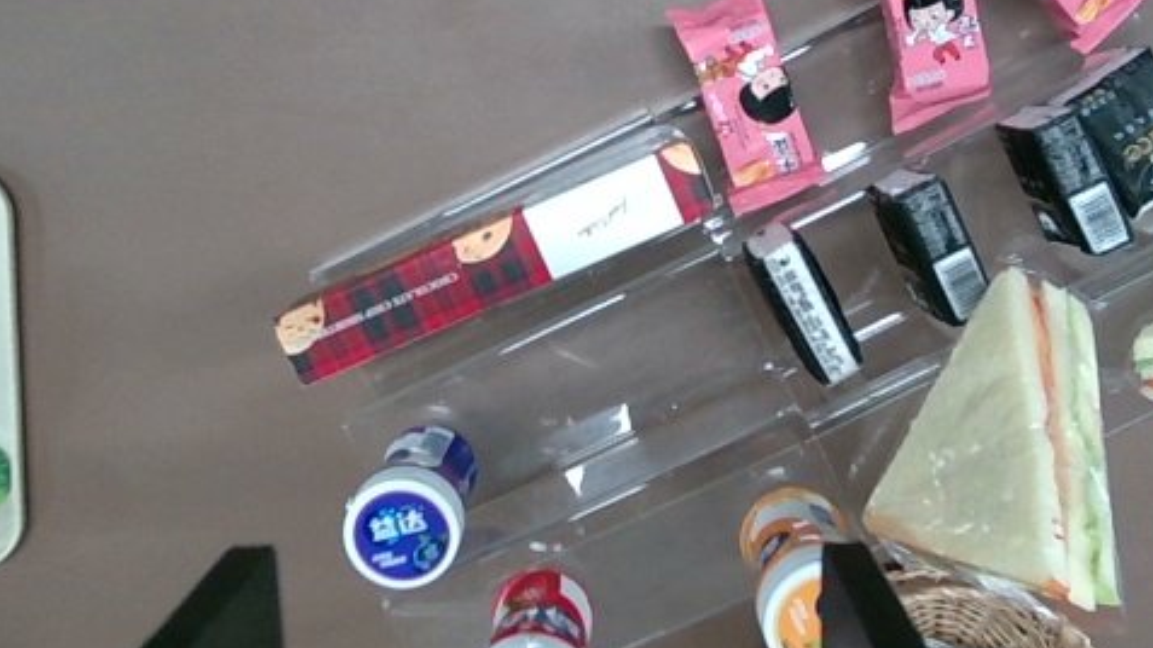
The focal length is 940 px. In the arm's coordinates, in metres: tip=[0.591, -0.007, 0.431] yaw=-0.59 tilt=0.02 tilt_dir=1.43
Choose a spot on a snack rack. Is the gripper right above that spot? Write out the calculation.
Snack rack: pixel (636, 400)
Going straight down, the gripper lands at: (613, 243)
Error right in the image ≈ 0.013 m
Error up in the image ≈ -0.098 m
Image right, in the arm's axes = (cos(yaw), sin(yaw)) = (cos(-0.59), sin(-0.59)) = (0.831, -0.556)
Image up, in the arm's axes = (-sin(yaw), cos(yaw)) = (0.556, 0.831)
Move = error right × image right + error up × image up = 0.013 × (0.831, -0.556) + (-0.098) × (0.556, 0.831) = (-0.044, -0.089) m
Target = tip + move = (0.591, -0.007) + (-0.044, -0.089) = (0.547, -0.096) m
Length of the move = √((-0.044)² + (-0.089)²) = 0.099 m
Lined up (within 0.02 m)? 0.099 ≥ 0.02, so no
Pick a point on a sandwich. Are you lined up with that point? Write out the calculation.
Sandwich: pixel (989, 487)
Going straight down, the gripper lands at: (613, 243)
Error right in the image ≈ 0.159 m
Error up in the image ≈ -0.080 m
Image right, in the arm's axes = (cos(yaw), sin(yaw)) = (cos(-0.59), sin(-0.59)) = (0.831, -0.556)
Image up, in the arm's axes = (-sin(yaw), cos(yaw)) = (0.556, 0.831)
Move = error right × image right + error up × image up = 0.159 × (0.831, -0.556) + (-0.080) × (0.556, 0.831) = (0.088, -0.155) m
Target = tip + move = (0.591, -0.007) + (0.088, -0.155) = (0.679, -0.162) m
Length of the move = √(0.088² + (-0.155)²) = 0.178 m
Lined up (within 0.02 m)? 0.178 ≥ 0.02, so no
